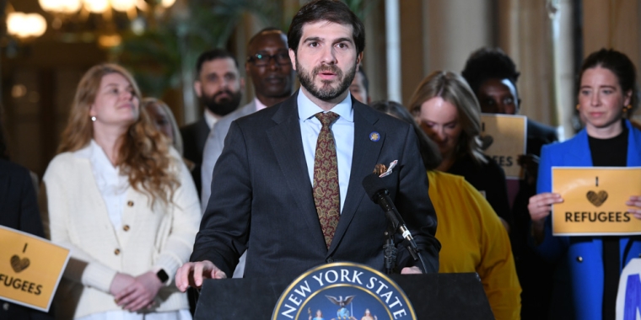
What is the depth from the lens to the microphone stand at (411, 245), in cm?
455.5
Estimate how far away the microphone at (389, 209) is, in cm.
467.5
